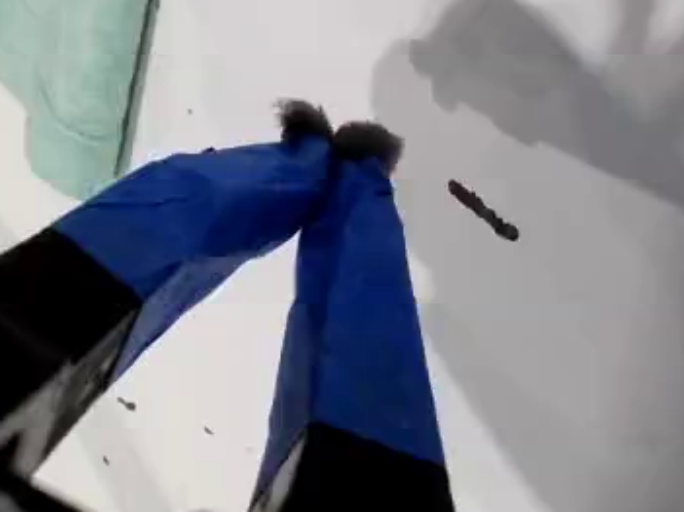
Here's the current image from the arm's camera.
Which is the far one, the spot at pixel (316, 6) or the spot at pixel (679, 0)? spot at pixel (316, 6)
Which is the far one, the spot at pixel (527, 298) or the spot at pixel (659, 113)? spot at pixel (527, 298)
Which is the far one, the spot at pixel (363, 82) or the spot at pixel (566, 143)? spot at pixel (363, 82)
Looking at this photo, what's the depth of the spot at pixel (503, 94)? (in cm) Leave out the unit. 13.9
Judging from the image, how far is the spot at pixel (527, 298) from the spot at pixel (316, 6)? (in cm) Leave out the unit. 6.3
